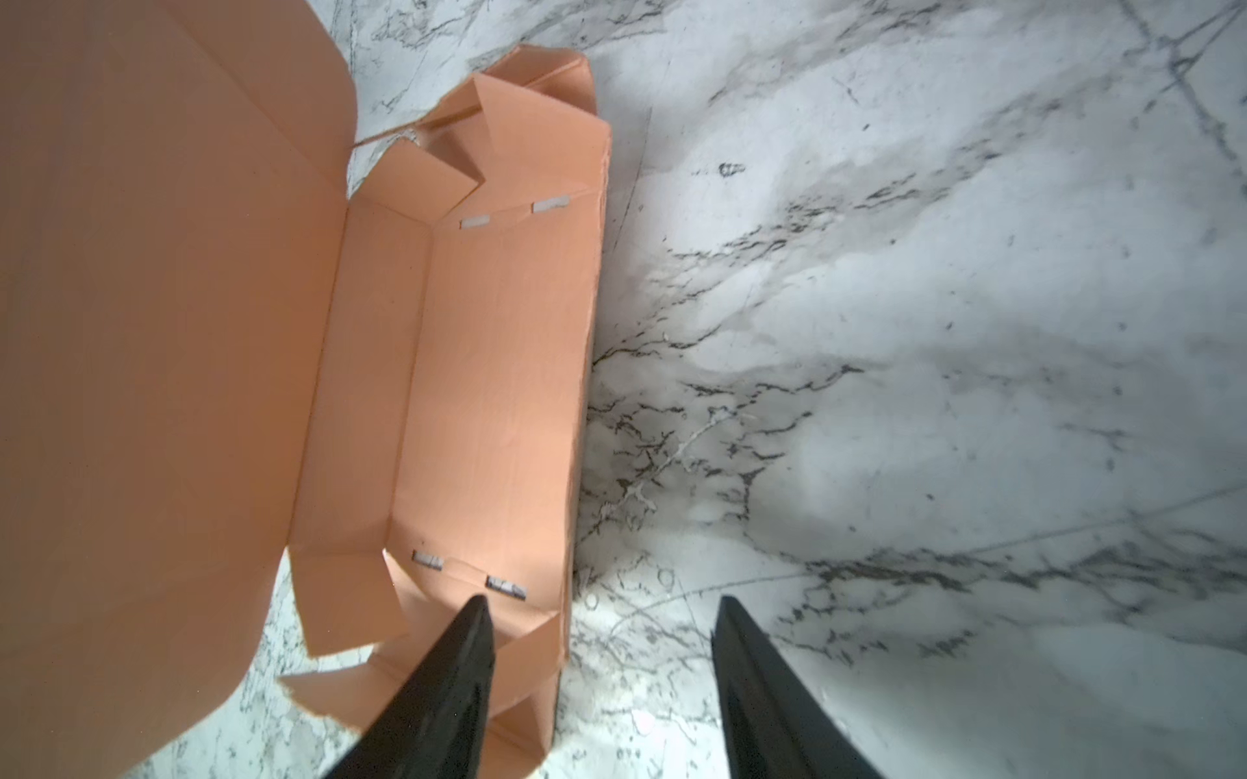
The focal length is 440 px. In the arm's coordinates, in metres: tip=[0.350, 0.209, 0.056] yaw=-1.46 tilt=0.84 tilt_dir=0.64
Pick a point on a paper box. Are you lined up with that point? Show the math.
Paper box: pixel (292, 366)
Where the gripper would land if it went straight down: (681, 589)
Error right in the image ≈ -0.129 m
Error up in the image ≈ 0.068 m
Image right, in the arm's axes = (cos(yaw), sin(yaw)) = (cos(-1.46), sin(-1.46)) = (0.111, -0.994)
Image up, in the arm's axes = (-sin(yaw), cos(yaw)) = (0.994, 0.111)
Move = error right × image right + error up × image up = -0.129 × (0.111, -0.994) + 0.068 × (0.994, 0.111) = (0.053, 0.136) m
Target = tip + move = (0.350, 0.209) + (0.053, 0.136) = (0.403, 0.345) m
Distance to move = √(0.053² + 0.136²) = 0.146 m
Lined up (within 0.02 m)? 0.146 ≥ 0.02, so no
